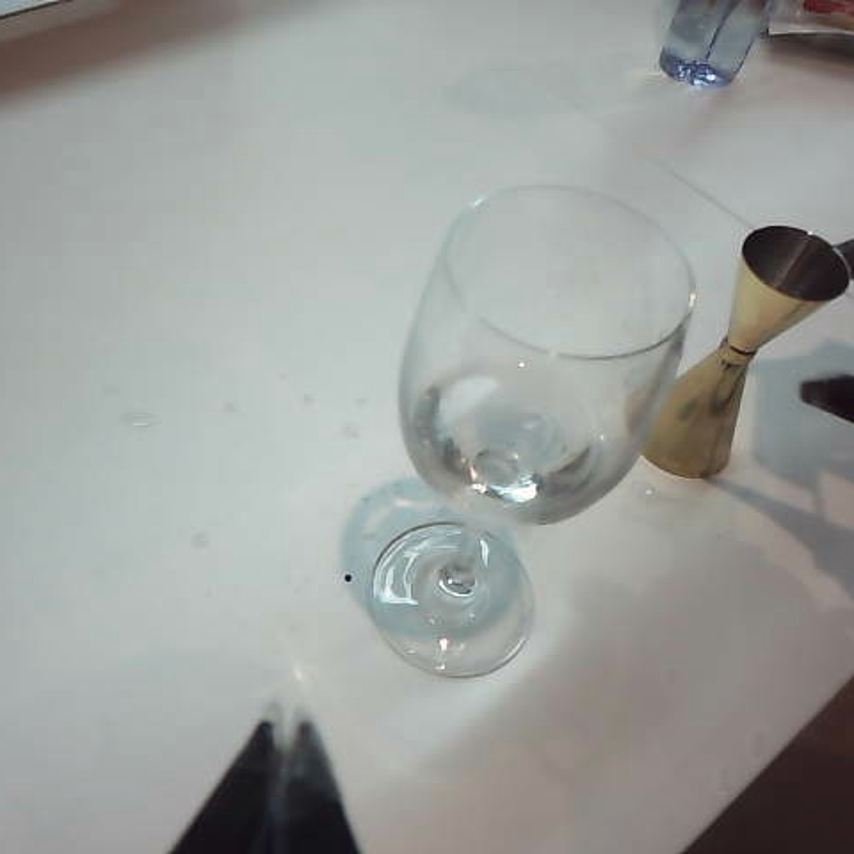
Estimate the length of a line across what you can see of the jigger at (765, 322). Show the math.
Physical span ≈ 13.0 cm
Opposite edges: (691, 476), (810, 233)
Span in the image = √((810 - 691)² + (476 - 233)²) = 271 px
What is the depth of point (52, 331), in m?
0.445
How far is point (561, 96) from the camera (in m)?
0.618
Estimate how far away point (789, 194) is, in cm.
56.3
